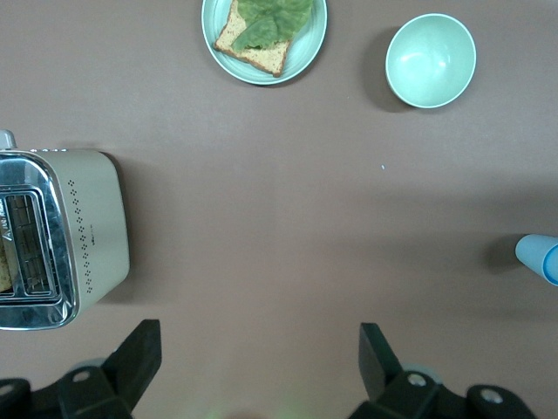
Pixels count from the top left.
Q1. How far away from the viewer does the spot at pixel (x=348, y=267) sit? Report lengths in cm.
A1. approximately 63 cm

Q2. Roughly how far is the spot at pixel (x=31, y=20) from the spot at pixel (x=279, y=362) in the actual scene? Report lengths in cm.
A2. approximately 75 cm

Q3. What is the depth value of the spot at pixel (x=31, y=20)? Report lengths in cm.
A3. approximately 56 cm

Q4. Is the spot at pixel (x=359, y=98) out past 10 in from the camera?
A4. yep

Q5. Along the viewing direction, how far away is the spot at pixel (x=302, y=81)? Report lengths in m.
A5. approximately 0.57 m

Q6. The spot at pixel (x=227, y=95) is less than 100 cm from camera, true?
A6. yep

